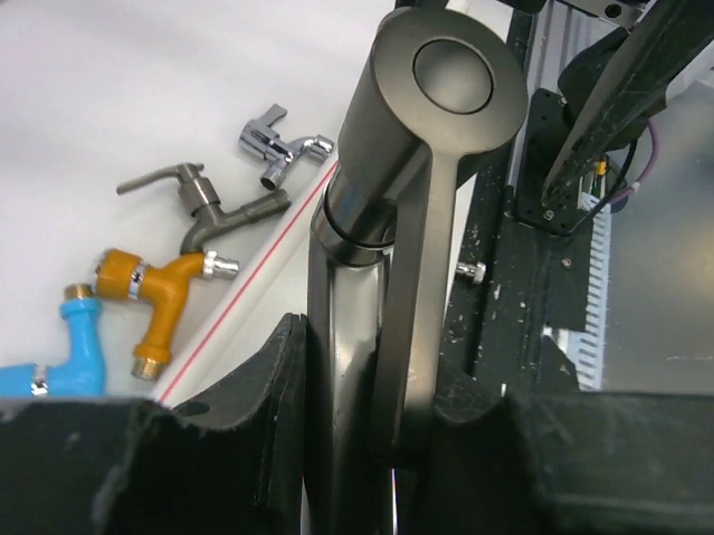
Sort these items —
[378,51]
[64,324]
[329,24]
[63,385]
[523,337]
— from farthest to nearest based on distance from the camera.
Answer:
1. [329,24]
2. [523,337]
3. [64,324]
4. [63,385]
5. [378,51]

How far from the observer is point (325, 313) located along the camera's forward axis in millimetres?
119

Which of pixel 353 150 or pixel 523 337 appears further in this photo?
pixel 523 337

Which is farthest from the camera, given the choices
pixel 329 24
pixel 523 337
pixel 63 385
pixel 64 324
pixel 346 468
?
pixel 329 24

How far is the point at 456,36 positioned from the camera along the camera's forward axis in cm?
8.0

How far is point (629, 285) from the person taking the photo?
1.538ft

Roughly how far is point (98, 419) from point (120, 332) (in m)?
0.354

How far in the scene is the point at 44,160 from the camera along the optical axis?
0.384 metres

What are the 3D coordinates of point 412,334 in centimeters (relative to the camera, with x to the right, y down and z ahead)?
(1.0, 1.2, 7.8)

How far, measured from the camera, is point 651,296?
18.48 inches

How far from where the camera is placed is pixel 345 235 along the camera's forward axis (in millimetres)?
110

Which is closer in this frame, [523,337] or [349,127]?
[349,127]

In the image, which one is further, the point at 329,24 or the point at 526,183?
the point at 329,24

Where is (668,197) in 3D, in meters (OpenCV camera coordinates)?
(0.385, -0.087, 0.535)

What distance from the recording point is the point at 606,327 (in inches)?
17.36

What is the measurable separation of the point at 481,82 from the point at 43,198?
0.412 meters

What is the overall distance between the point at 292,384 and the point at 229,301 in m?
0.270

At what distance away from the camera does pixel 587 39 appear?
0.620 meters

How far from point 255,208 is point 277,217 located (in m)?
0.026

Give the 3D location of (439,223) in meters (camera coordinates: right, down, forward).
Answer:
(0.014, -0.008, 0.076)

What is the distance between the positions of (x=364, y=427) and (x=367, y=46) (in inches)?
20.08

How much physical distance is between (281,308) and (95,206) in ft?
0.603

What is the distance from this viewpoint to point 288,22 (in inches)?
20.00
